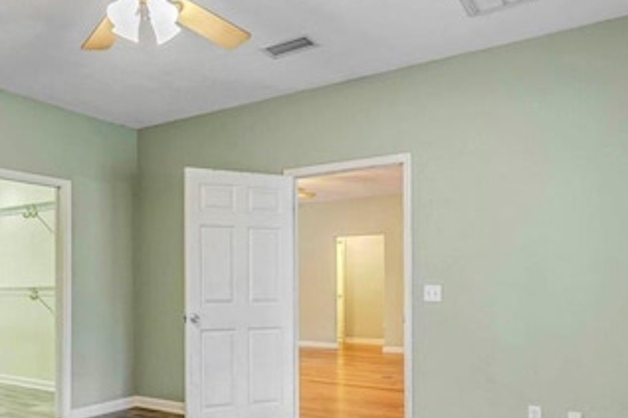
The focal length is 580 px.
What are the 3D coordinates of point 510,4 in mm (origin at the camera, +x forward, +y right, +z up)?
(3664, 1054, 1108)

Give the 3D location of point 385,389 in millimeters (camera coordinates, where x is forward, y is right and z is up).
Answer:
(6585, 781, -2051)

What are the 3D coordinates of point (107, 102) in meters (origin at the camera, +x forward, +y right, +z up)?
(4.92, -1.77, 0.90)

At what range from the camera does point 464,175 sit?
14.1 feet

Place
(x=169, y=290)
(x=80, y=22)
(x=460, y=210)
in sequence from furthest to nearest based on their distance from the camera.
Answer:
(x=169, y=290) > (x=460, y=210) > (x=80, y=22)

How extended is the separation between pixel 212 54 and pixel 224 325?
2.02m

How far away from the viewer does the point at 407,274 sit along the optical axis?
4.38 meters

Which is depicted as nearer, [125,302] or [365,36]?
[365,36]

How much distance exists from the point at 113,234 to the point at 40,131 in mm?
1177

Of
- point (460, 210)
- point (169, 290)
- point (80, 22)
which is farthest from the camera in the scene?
point (169, 290)

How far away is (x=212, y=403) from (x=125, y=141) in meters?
2.77

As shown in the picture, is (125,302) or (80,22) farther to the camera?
(125,302)

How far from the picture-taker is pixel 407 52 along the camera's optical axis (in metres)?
4.28

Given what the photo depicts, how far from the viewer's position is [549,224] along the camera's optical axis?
3977 mm

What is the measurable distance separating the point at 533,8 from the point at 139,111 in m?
3.19

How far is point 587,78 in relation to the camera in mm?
3971

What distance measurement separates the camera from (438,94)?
4419mm

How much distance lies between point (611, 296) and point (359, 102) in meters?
2.17

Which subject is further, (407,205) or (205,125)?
(205,125)

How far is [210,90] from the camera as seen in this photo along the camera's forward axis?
15.8ft

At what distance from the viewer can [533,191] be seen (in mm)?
4053

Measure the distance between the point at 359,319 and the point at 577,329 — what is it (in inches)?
313

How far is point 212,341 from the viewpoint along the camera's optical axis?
4.45 meters
